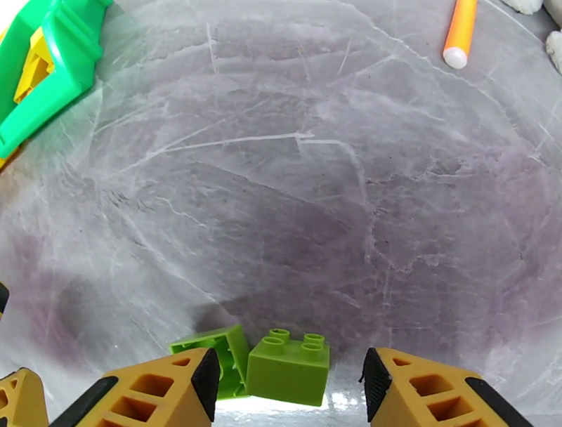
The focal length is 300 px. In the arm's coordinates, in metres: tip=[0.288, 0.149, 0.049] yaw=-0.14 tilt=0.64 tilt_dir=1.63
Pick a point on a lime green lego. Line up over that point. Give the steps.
Lime green lego: pixel (287, 369)
Spot straight below the gripper: (301, 347)
Offset right in the image: about -0.004 m
Offset up in the image: about -0.008 m
Image right, in the arm's axes = (cos(yaw), sin(yaw)) = (cos(-0.14), sin(-0.14)) = (0.990, -0.140)
Image up, in the arm's axes = (-sin(yaw), cos(yaw)) = (0.140, 0.990)
Move = offset right * image right + offset up * image up = -0.004 * (0.990, -0.140) + (-0.008) * (0.140, 0.990) = (-0.005, -0.007) m
New position = tip + move = (0.288, 0.149) + (-0.005, -0.007) = (0.283, 0.142) m
Length of the move = sqrt((-0.005)^2 + (-0.007)^2) = 0.009 m
Lined up to begin with (within 0.02 m)? 0.009 < 0.02, so yes
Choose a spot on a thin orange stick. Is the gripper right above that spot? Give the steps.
Thin orange stick: pixel (459, 38)
Spot straight below the gripper: (301, 347)
Offset right in the image: about 0.097 m
Offset up in the image: about 0.156 m
Image right, in the arm's axes = (cos(yaw), sin(yaw)) = (cos(-0.14), sin(-0.14)) = (0.990, -0.140)
Image up, in the arm's axes = (-sin(yaw), cos(yaw)) = (0.140, 0.990)
Move = offset right * image right + offset up * image up = 0.097 * (0.990, -0.140) + 0.156 * (0.140, 0.990) = (0.118, 0.141) m
New position = tip + move = (0.288, 0.149) + (0.118, 0.141) = (0.406, 0.290) m
Length of the move = sqrt(0.118^2 + 0.141^2) = 0.184 m
Lined up (within 0.02 m)? 0.184 >= 0.02, so no
